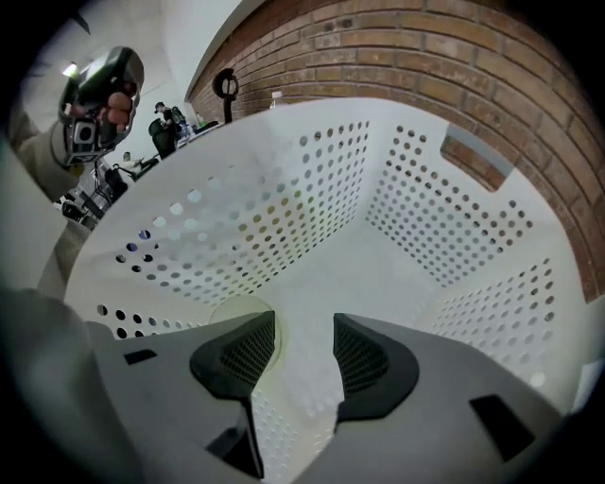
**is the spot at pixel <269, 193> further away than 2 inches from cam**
yes

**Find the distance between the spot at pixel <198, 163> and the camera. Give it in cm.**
7.1 centimetres

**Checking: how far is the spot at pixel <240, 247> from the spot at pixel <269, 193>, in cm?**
6.2 centimetres

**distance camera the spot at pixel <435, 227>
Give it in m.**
0.151 metres

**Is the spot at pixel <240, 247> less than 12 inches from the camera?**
yes

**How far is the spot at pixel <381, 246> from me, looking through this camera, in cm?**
23.5 centimetres

